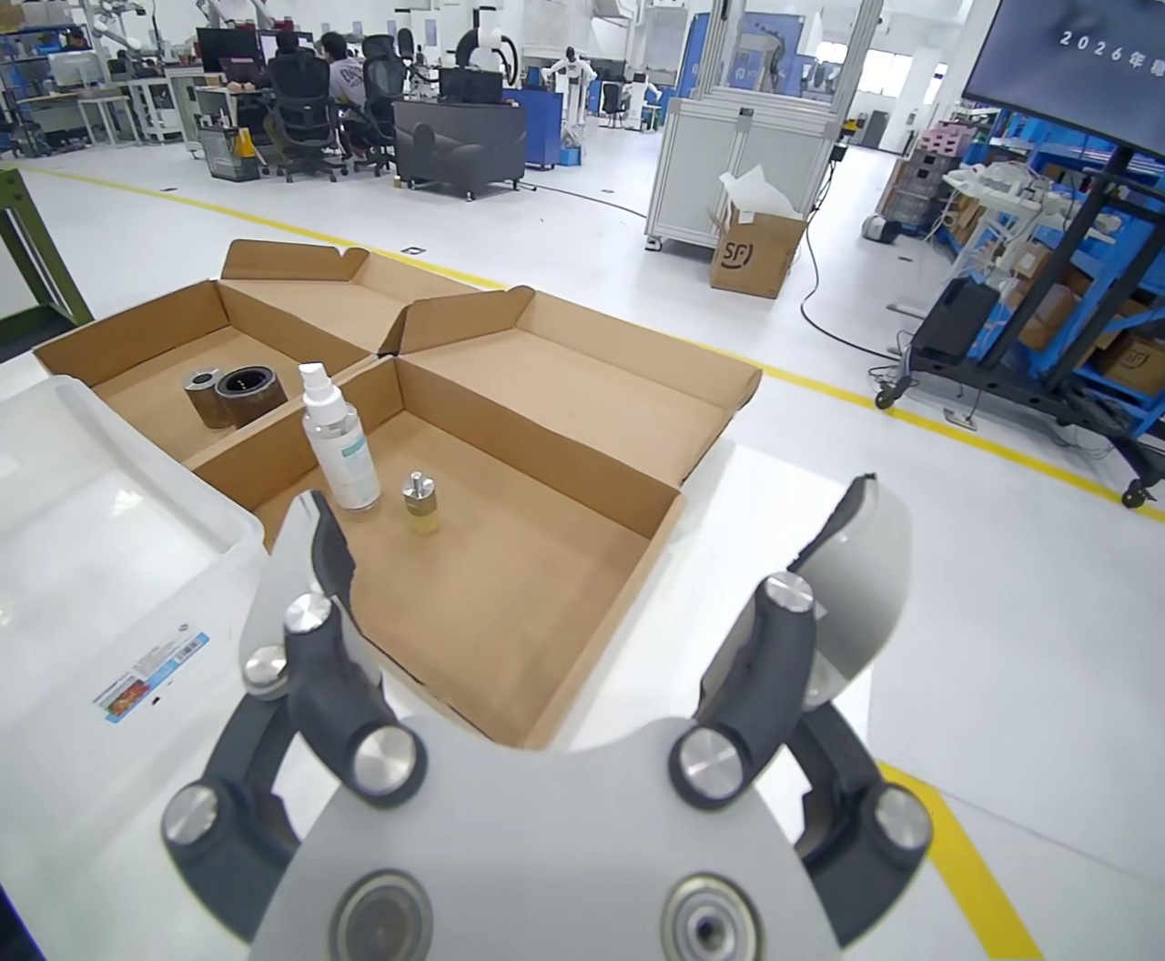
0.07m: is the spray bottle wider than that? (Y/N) N
